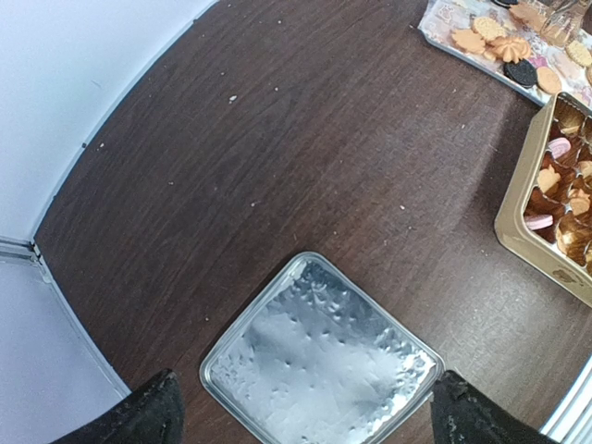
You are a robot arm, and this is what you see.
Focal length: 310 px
Q1. Tell me the sideways offset of the gold tin seen at column 556, row 213 relative to the end effector. (Unit: cm) A rough figure will do. Answer in JSON. Use signs: + is right.
A1. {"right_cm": 23}

Q2. How far ahead, along the approach direction, is the silver tray seen at column 320, row 369 from the gripper fingers? (Unit: cm) A rough figure will do. Answer in JSON.
A2. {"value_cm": 14}

Q3. In gripper-forward terms, how far away is the gold tin seen at column 556, row 213 from the tips? (Unit: cm) A rough figure will do. Answer in JSON.
A3. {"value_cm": 15}

